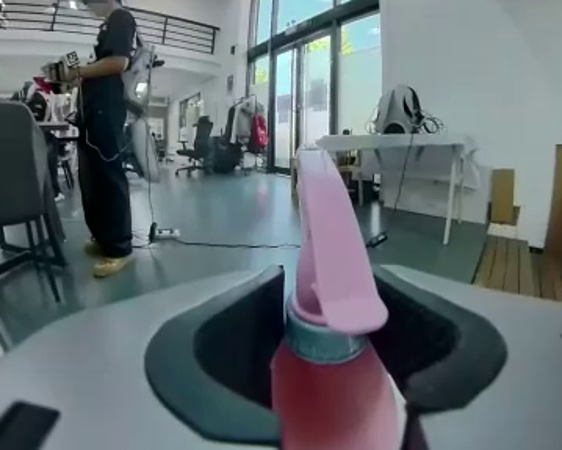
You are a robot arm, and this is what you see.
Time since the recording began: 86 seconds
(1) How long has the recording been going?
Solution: 86 seconds
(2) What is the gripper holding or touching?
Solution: A bottle with a pink top
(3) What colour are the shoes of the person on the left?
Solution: Yellowish tan
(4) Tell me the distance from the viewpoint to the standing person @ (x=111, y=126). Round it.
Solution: Approx. 101 centimeters.
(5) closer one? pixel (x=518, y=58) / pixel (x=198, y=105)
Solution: Pixel (x=518, y=58).
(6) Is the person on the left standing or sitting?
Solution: Standing
